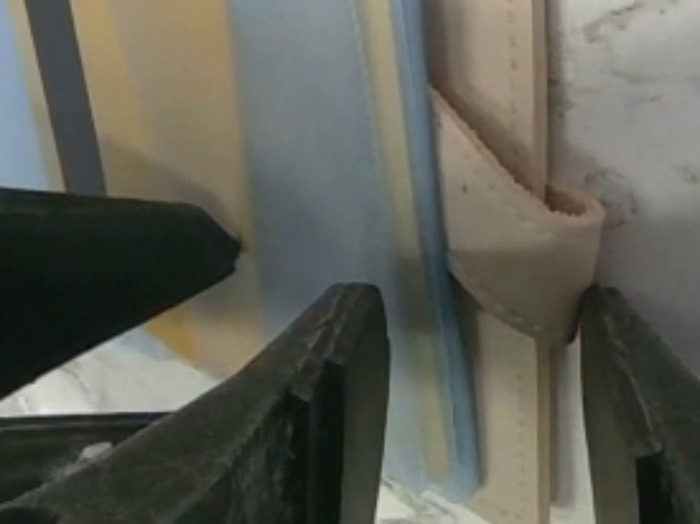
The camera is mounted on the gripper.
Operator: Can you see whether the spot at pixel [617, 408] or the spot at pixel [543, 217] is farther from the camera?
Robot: The spot at pixel [543, 217].
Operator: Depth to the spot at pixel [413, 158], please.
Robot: Roughly 5.9in.
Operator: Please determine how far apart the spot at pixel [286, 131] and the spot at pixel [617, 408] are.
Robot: Roughly 3.1in.
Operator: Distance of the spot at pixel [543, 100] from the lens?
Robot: Roughly 5.3in.
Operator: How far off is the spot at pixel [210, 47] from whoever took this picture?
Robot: Roughly 6.6in.
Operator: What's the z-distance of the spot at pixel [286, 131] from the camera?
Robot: Roughly 6.5in.
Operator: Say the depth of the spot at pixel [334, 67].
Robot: Roughly 6.0in.
